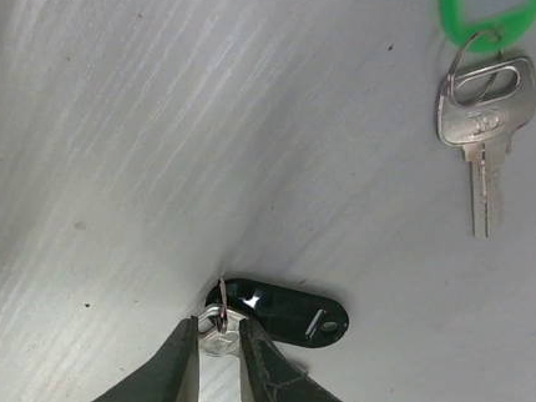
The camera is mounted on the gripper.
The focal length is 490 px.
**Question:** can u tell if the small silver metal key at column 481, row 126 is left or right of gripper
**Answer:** right

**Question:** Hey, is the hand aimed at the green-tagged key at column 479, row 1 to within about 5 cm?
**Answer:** No.

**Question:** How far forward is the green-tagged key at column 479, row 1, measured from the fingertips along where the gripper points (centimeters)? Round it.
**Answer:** 4

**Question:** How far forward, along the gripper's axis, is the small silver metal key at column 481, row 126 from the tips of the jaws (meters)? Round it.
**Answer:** 0.03

